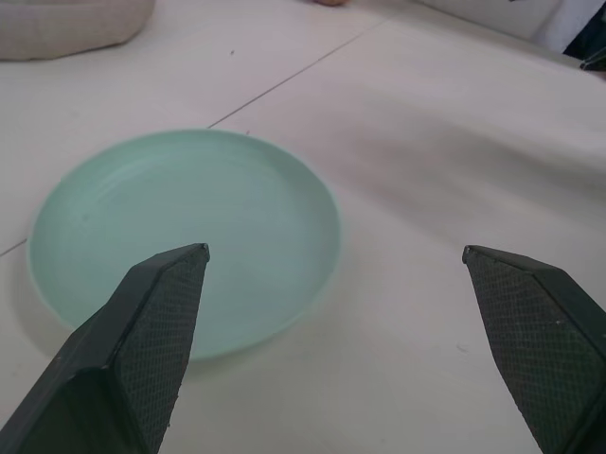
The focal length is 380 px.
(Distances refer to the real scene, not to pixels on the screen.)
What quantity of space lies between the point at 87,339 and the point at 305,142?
303mm

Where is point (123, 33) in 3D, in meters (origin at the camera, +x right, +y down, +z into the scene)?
(-0.202, -0.221, 0.413)

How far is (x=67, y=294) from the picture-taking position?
0.669ft

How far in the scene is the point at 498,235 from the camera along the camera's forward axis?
0.972 feet

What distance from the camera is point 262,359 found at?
0.658 ft

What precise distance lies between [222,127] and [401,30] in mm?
391

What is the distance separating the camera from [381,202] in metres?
0.30

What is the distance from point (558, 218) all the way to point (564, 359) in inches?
12.29

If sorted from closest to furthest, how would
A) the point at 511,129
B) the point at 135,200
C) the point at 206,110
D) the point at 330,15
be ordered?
1. the point at 135,200
2. the point at 206,110
3. the point at 511,129
4. the point at 330,15

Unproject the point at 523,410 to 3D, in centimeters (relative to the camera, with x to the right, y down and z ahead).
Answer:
(4.5, 3.7, 7.6)

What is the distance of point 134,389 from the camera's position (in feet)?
0.20

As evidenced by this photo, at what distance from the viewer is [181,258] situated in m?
0.09

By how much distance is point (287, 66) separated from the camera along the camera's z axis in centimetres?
44.2

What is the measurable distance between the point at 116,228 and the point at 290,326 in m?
0.13

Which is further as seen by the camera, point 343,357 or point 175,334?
point 343,357

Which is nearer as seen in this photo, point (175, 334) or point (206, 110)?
point (175, 334)

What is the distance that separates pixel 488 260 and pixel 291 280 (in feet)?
0.51

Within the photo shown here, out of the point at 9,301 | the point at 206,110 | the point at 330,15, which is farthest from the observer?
the point at 330,15

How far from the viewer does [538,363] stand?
7.2 cm

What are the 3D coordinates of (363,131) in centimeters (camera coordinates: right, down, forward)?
(5.9, -9.7, 36.9)

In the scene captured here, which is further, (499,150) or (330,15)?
(330,15)

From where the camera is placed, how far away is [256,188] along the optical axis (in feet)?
0.94

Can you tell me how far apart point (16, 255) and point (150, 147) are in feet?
0.39
